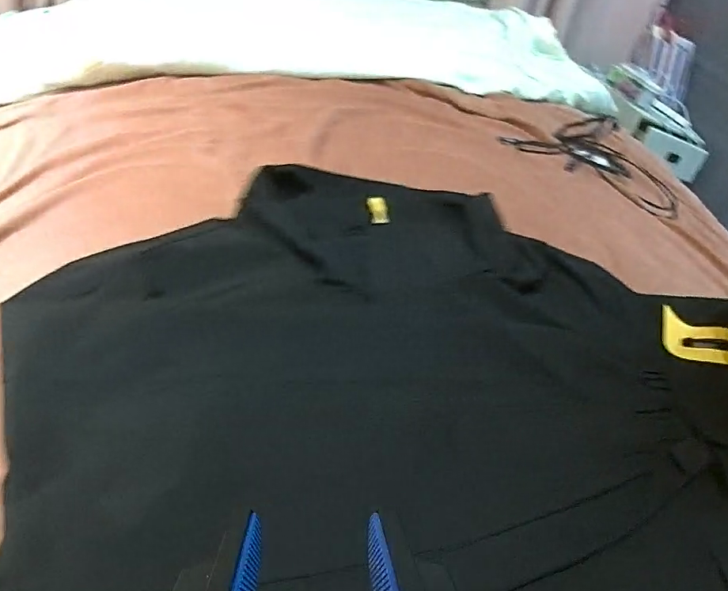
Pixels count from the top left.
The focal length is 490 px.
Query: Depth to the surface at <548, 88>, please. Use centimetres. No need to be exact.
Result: approximately 82 cm
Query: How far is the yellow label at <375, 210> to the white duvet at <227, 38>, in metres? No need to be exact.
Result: approximately 0.43 m
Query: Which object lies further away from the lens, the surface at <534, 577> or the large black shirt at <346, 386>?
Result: the large black shirt at <346, 386>
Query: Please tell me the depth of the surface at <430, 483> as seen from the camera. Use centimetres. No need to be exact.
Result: approximately 24 cm
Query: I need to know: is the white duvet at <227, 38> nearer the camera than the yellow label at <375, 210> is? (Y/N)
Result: N
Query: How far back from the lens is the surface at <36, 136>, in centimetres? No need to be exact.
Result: approximately 45 cm
